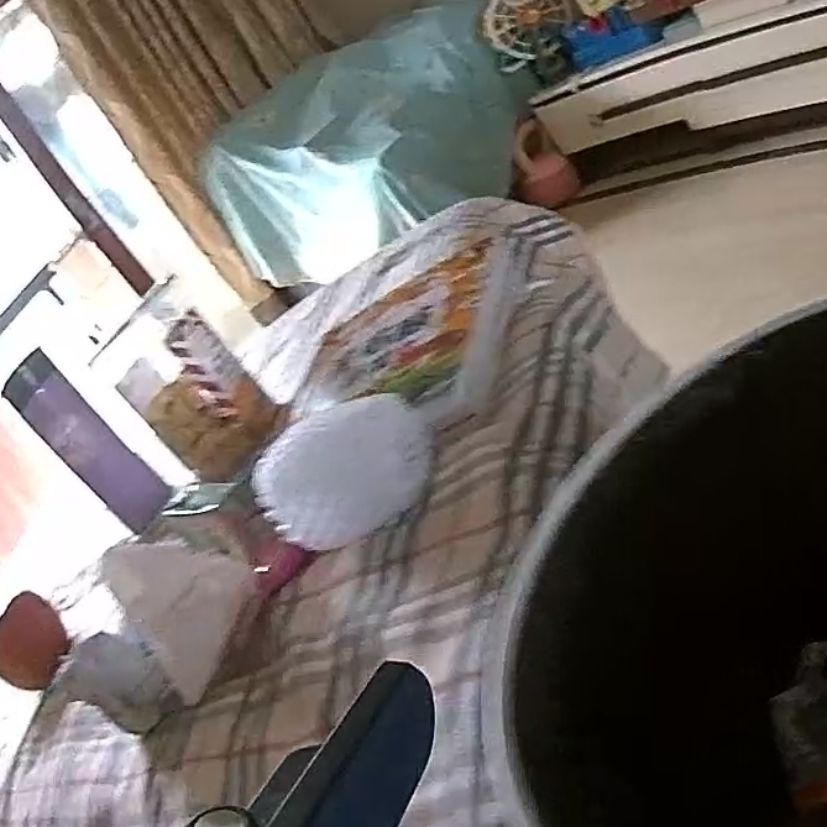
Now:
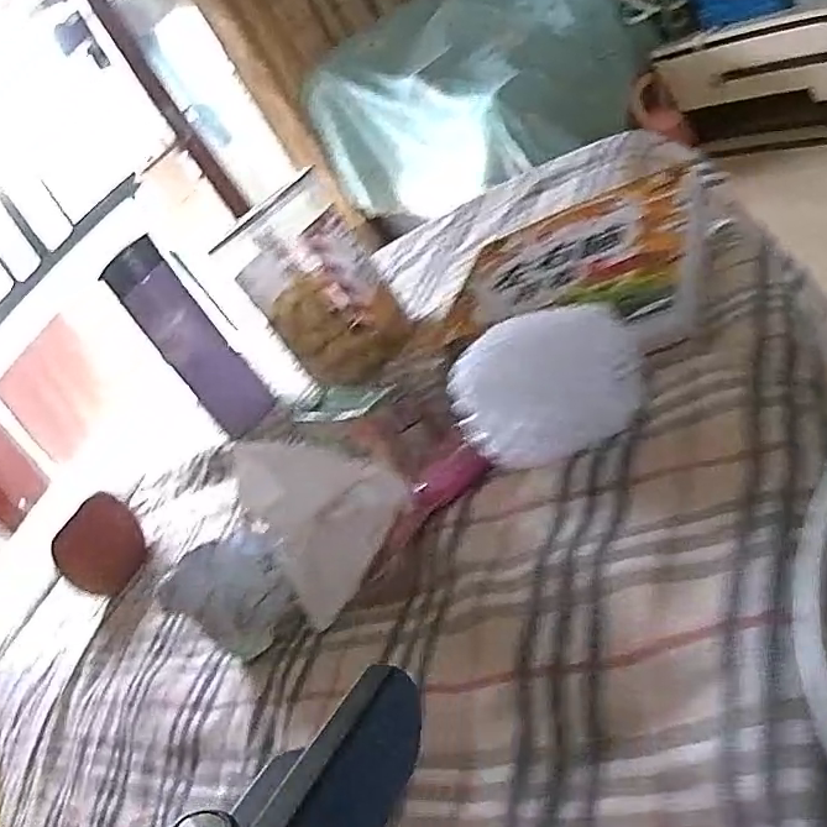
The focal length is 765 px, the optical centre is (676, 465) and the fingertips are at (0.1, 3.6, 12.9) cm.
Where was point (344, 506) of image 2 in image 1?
[191, 596]
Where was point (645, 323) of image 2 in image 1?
[433, 404]
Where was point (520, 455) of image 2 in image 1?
[320, 539]
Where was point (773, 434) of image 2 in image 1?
[519, 501]
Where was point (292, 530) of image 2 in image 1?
[156, 621]
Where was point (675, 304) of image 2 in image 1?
[458, 383]
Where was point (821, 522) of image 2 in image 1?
[518, 585]
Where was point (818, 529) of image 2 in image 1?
[514, 592]
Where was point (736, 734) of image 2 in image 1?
[457, 775]
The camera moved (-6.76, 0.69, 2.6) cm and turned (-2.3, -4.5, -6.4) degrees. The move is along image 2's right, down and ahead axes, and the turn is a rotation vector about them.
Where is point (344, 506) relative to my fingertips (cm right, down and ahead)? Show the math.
Same point in image 1: (191, 596)
Lens distortion: too large to triangulate
Depth ~ 29.1 cm
Right of the camera ~ -13.6 cm
Down from the camera ~ 1.7 cm
From the fingertips = (right, down, depth) - fingertips = (-13.6, 1.7, 29.1) - (0.1, 3.6, 12.9) = (-13.7, -1.9, 16.2) cm
Between the fingers? no
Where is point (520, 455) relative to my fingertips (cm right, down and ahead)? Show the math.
Same point in image 1: (320, 539)
Lens distortion: too large to triangulate
Depth ~ 27.7 cm
Right of the camera ~ -5.8 cm
Down from the camera ~ -0.3 cm
From the fingertips = (right, down, depth) - fingertips = (-5.8, -0.3, 27.7) - (0.1, 3.6, 12.9) = (-5.9, -3.9, 14.8) cm
Between the fingers? no
